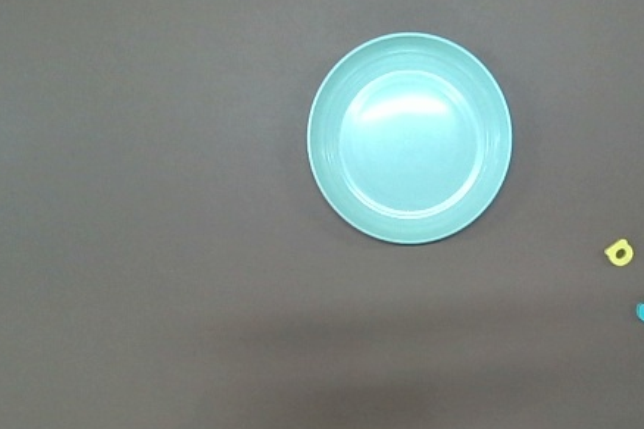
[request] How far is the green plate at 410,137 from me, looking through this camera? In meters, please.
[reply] I'd estimate 0.566m.
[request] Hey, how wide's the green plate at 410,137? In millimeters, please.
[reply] Approximately 196mm.
